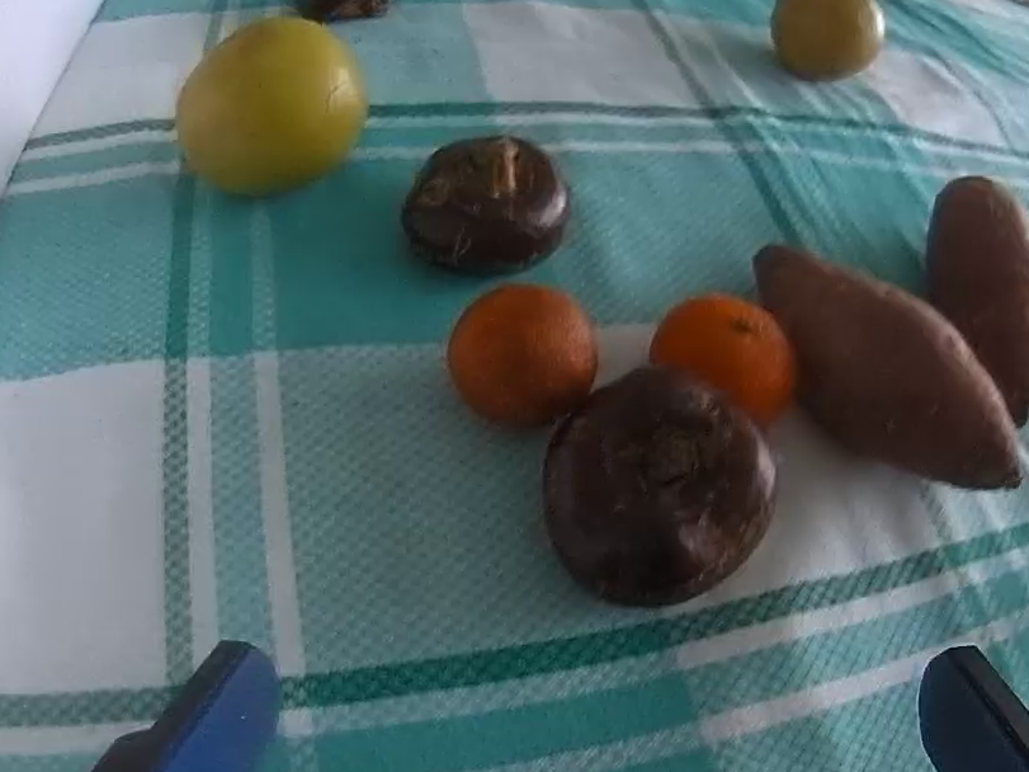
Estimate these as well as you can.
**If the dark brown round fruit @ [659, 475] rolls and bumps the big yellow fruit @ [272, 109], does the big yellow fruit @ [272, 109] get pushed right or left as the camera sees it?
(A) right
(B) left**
B

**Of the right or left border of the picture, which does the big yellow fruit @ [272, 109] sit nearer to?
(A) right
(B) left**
B

